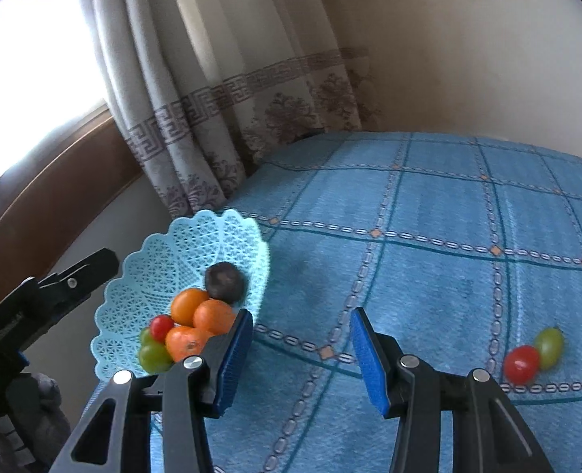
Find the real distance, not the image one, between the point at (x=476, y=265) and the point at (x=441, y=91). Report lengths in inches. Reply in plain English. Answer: The real-world distance between the point at (x=476, y=265) and the point at (x=441, y=91) is approximately 36.4 in.
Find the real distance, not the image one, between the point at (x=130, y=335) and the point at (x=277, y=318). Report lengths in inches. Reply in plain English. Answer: The real-world distance between the point at (x=130, y=335) and the point at (x=277, y=318) is approximately 6.7 in.
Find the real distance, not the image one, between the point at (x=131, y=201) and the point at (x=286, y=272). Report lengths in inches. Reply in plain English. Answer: The real-world distance between the point at (x=131, y=201) and the point at (x=286, y=272) is approximately 11.0 in.
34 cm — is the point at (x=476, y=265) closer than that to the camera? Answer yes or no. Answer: yes
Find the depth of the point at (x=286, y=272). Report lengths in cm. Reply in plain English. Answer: The range from the camera to the point at (x=286, y=272) is 24.5 cm.
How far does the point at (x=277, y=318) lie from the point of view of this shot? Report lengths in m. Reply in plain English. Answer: From where the picture was taken, the point at (x=277, y=318) is about 0.209 m away.
